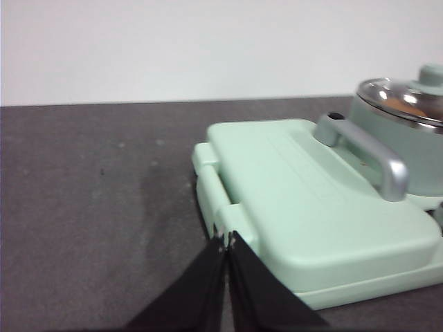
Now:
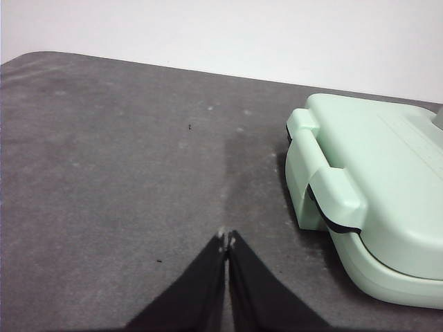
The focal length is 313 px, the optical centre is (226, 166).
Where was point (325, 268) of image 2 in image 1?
hidden
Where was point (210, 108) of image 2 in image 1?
[121, 145]
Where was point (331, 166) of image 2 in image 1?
[230, 200]
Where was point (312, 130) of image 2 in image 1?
[213, 165]
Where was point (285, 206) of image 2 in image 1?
[203, 237]
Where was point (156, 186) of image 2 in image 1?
[73, 249]
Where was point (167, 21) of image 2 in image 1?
[60, 60]
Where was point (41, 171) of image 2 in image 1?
out of view
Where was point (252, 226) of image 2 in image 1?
[174, 267]
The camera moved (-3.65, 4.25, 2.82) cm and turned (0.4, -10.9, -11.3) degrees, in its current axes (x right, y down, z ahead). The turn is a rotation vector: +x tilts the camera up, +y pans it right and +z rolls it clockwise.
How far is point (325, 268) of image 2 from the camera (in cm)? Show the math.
Match in image 1: hidden, so can't triangulate
Estimated depth ~ 27.2 cm
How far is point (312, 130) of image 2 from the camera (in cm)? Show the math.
Match in image 1: (213, 165)
Lens distortion: small
Without the rotation = (213, 165) rotated by (-0.4, 10.9, 11.3) degrees = (273, 171)
Shift in y = 171 - 130 = 41 px
Pixels from centre = 171 - 166 = 5 px
Depth = (focal length * move down - pixels from centre * move ahead) / shift = (313 * 4.25 - 5 * 2.82) / 41 = (1330.25 - 14.1) / 41 = 1316.15 / 41 = 32.1 cm
